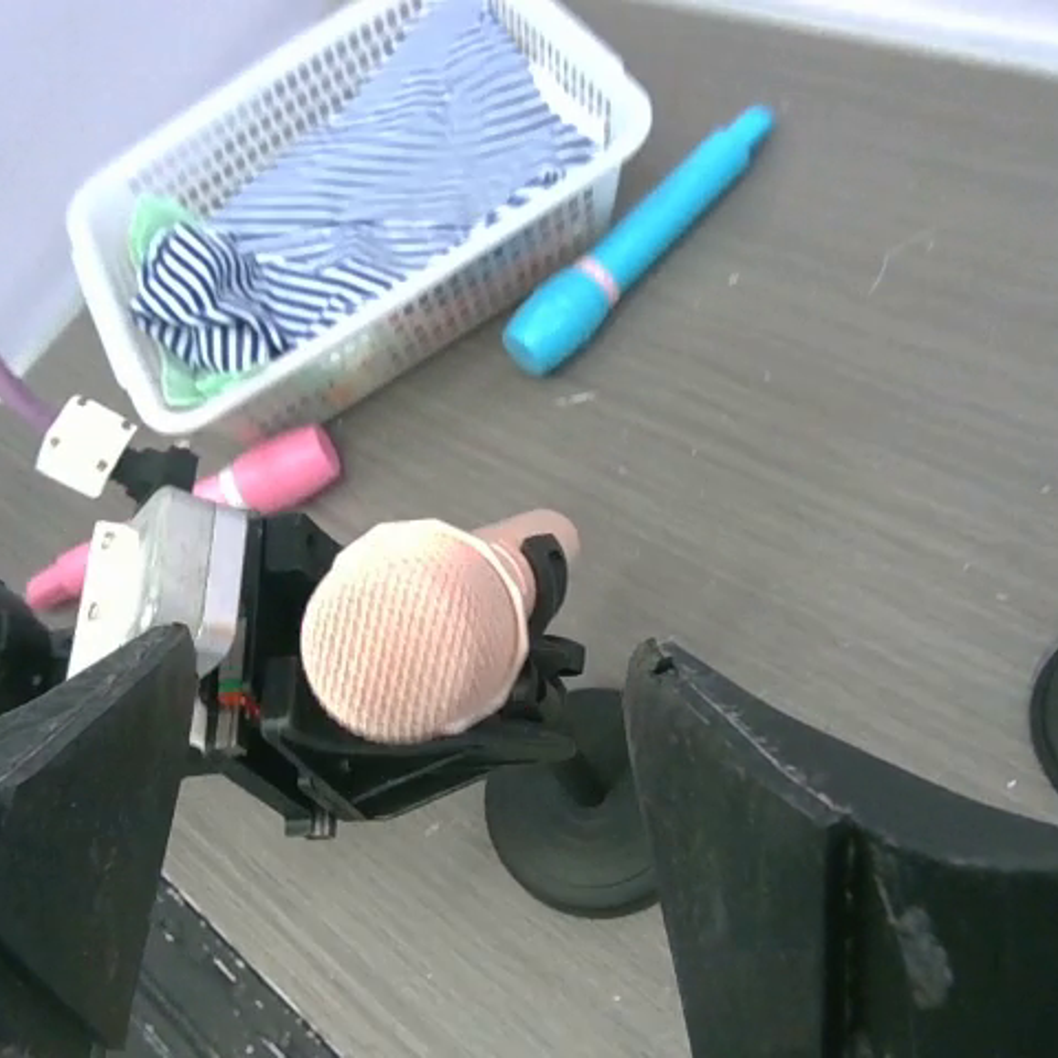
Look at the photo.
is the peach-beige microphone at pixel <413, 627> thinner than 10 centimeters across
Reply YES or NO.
YES.
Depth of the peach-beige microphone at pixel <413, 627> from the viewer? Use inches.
Approximately 8.3 inches.
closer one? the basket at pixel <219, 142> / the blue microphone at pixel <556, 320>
The blue microphone sits closer.
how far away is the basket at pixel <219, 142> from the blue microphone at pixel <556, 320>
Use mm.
Straight line: 293 millimeters.
